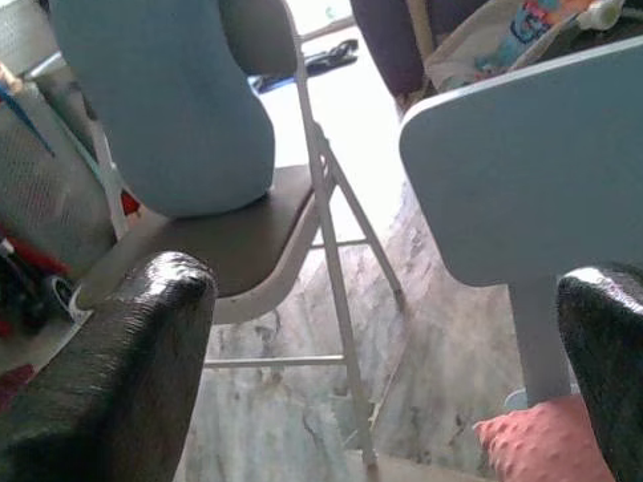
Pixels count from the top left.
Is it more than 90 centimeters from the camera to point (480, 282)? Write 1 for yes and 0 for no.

0

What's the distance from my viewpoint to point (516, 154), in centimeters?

41.6 centimeters.

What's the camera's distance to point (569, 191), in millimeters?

422 millimeters.

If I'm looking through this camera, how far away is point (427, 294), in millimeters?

1095 millimeters.

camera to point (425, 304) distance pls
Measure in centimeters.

107.8 centimeters.

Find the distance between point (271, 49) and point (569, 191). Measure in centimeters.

52.0 centimeters.

